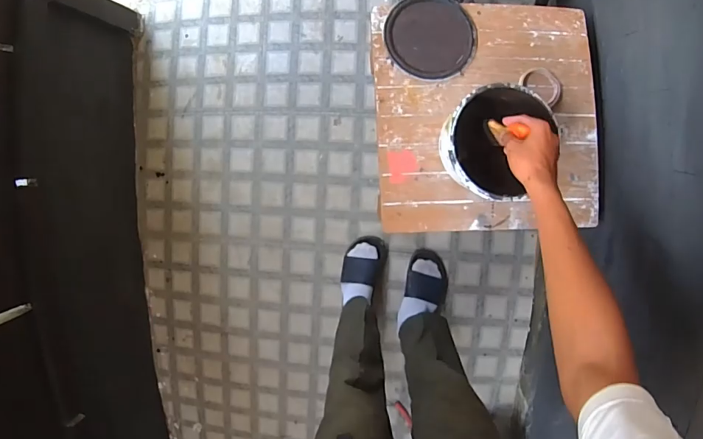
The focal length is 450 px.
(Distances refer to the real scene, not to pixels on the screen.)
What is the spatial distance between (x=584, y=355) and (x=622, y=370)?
0.044 metres

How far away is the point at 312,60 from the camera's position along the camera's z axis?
49.94 inches

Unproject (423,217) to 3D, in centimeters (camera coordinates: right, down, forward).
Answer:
(13.8, -0.5, 86.5)

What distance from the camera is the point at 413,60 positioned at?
0.818 metres

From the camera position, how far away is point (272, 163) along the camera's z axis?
4.312 ft

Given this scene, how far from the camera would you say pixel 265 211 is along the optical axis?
52.24 inches

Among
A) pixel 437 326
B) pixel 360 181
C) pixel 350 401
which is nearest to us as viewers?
pixel 350 401

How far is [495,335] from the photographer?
1.312 m

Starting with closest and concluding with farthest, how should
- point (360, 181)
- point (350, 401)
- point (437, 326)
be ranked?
point (350, 401)
point (437, 326)
point (360, 181)

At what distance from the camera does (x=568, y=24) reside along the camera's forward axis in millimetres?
783

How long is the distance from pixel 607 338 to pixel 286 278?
106.4 cm

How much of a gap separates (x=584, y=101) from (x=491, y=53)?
8.34 inches

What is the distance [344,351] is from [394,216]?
1.154 feet

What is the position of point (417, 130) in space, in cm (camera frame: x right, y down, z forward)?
(12.5, -16.8, 84.3)

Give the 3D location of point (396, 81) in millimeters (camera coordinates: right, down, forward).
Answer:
(87, -263, 835)

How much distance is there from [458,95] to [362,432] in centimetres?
63.4

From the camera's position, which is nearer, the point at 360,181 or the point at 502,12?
the point at 502,12

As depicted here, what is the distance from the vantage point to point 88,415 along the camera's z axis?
3.253 feet

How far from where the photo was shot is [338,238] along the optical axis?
1311 mm

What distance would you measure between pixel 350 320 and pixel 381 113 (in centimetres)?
55.0

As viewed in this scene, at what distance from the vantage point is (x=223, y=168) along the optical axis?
132.7cm
